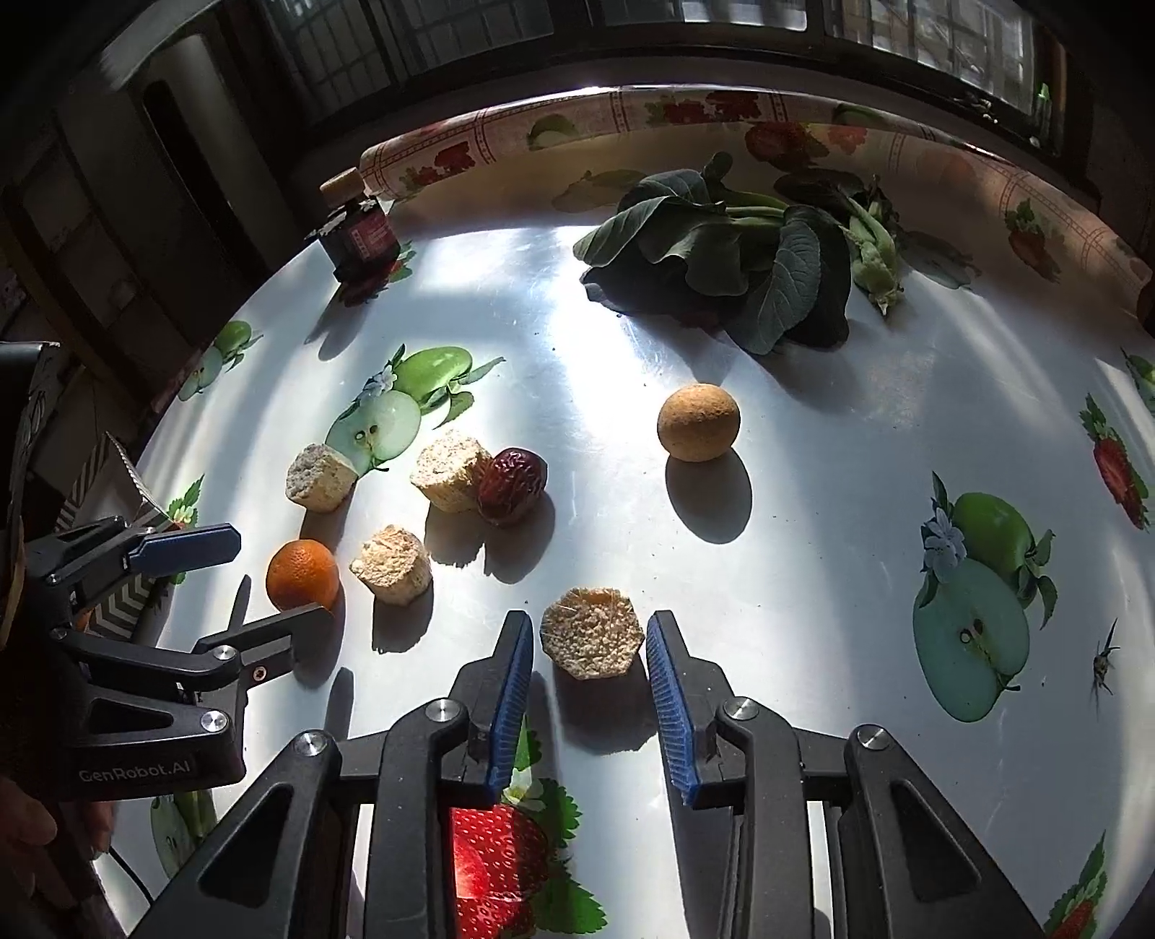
(1) A puck slides from the orange near column 302, row 575 horizontally toward the left border of the image. Will it go over the image's central vertical line?
Solution: No
(2) When a scanner sweeps this picture from top to bottom, does it reach the red date later than the beige cake round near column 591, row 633?
Solution: No
(3) If the gripper ignored the item closer to the image's bottom edge, which of the red date or the beige cake round would it pick?
Solution: The red date
(4) If a box is put right beside the red date on its right-hand side in the picture, is it horizontally closer to the orange near column 302, row 575 than the red date is?
Solution: No
